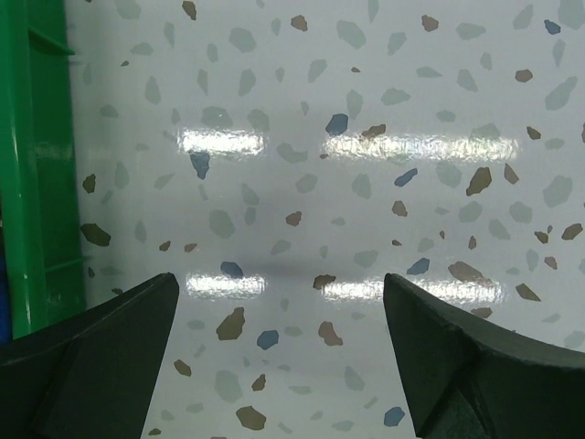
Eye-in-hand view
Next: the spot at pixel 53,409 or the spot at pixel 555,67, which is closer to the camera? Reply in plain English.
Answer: The closer one is the spot at pixel 53,409.
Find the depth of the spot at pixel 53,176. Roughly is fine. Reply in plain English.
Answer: About 20 centimetres from the camera.
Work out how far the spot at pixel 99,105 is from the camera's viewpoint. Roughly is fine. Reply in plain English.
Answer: 22 centimetres.
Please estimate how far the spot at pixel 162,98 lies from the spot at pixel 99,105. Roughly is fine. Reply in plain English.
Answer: ~4 centimetres
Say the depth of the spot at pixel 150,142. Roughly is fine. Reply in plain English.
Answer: 22 centimetres from the camera.
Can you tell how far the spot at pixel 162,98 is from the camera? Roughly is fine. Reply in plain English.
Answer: Approximately 22 centimetres.
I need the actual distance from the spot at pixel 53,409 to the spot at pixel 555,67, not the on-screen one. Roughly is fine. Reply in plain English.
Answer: Approximately 28 centimetres.
